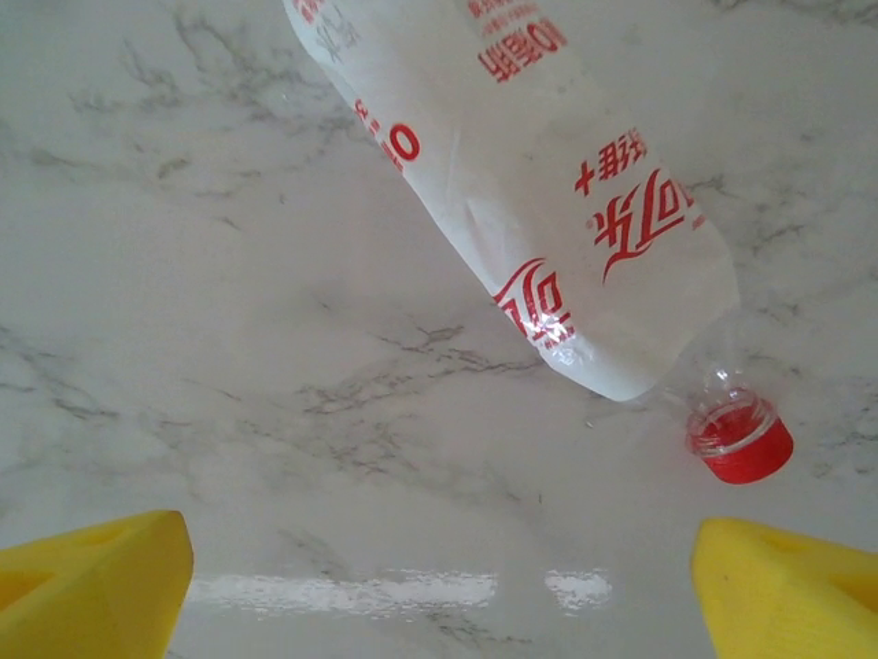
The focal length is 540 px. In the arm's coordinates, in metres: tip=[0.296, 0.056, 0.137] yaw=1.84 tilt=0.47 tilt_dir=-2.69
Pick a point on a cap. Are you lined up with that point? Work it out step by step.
Cap: at (751, 446)
Where the gripper would land: (470, 435)
Error right in the image ≈ 0.094 m
Error up in the image ≈ 0.002 m
Image right, in the arm's axes = (cos(yaw), sin(yaw)) = (cos(1.84), sin(1.84)) = (-0.266, 0.964)
Image up, in the arm's axes = (-sin(yaw), cos(yaw)) = (-0.964, -0.266)
Move = error right × image right + error up × image up = 0.094 × (-0.266, 0.964) + 0.002 × (-0.964, -0.266) = (-0.027, 0.090) m
Target = tip + move = (0.296, 0.056) + (-0.027, 0.090) = (0.269, 0.146) m
Length of the move = √((-0.027)² + 0.090²) = 0.094 m
Lined up (within 0.02 m)? 0.094 ≥ 0.02, so no
